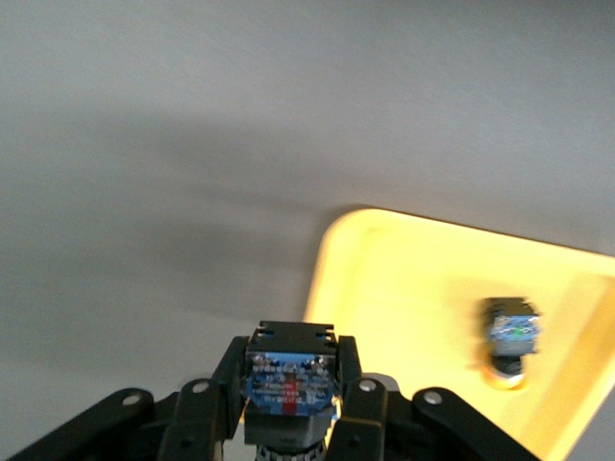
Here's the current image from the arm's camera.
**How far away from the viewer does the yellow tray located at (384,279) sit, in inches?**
about 12.5 in

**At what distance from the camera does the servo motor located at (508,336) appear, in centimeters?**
about 29.7 cm

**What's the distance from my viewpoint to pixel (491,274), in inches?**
about 12.2 in

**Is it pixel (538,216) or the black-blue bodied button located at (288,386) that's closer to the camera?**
the black-blue bodied button located at (288,386)

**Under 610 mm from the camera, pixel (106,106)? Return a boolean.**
true

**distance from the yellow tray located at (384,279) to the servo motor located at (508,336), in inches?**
about 4.2 in

